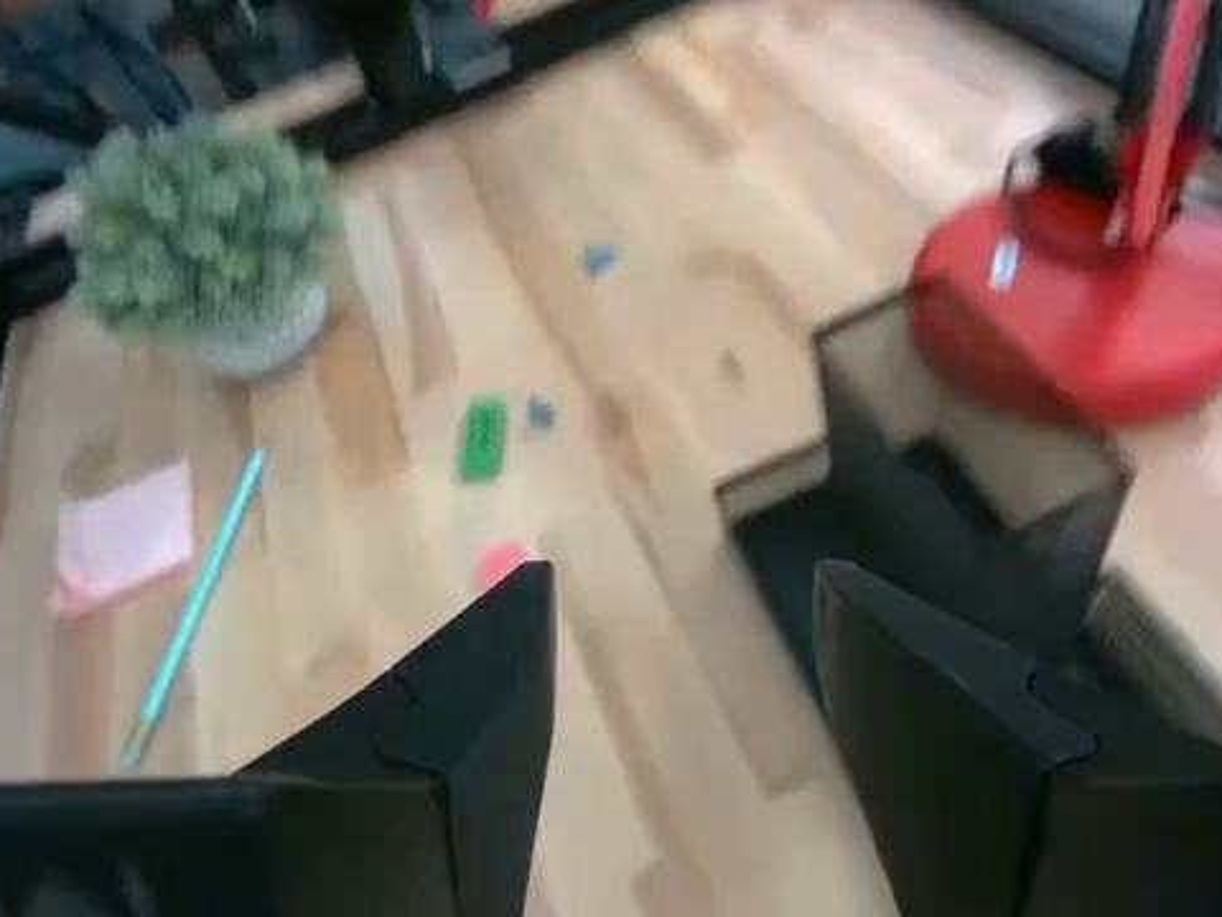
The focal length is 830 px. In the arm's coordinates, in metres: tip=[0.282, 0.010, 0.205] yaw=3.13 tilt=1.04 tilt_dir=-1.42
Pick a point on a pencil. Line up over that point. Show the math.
Pencil: at (179, 648)
Spot straight below the gripper: (837, 893)
Offset right in the image: about -0.298 m
Offset up in the image: about 0.120 m
Image right, in the arm's axes = (cos(yaw), sin(yaw)) = (cos(3.13), sin(3.13)) = (-1.000, 0.012)
Image up, in the arm's axes = (-sin(yaw), cos(yaw)) = (-0.012, -1.000)
Move = offset right * image right + offset up * image up = -0.298 * (-1.000, 0.012) + 0.120 * (-0.012, -1.000) = (0.297, -0.124) m
Goal = tip + move = (0.282, 0.010) + (0.297, -0.124) = (0.579, -0.114) m
Distance to move = sqrt(0.297^2 + (-0.124)^2) = 0.322 m
Already lined up (within 0.02 m)? 0.322 >= 0.02, so no
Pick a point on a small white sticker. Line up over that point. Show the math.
Small white sticker: at (1004, 263)
Spot straight below the gripper: (837, 893)
Offset right in the image: about 0.118 m
Offset up in the image: about 0.255 m
Image right, in the arm's axes = (cos(yaw), sin(yaw)) = (cos(3.13), sin(3.13)) = (-1.000, 0.012)
Image up, in the arm's axes = (-sin(yaw), cos(yaw)) = (-0.012, -1.000)
Move = offset right * image right + offset up * image up = 0.118 * (-1.000, 0.012) + 0.255 * (-0.012, -1.000) = (-0.121, -0.254) m
Goal = tip + move = (0.282, 0.010) + (-0.121, -0.254) = (0.161, -0.244) m
Distance to move = sqrt((-0.121)^2 + (-0.254)^2) = 0.281 m
Already lined up (within 0.02 m)? 0.281 >= 0.02, so no
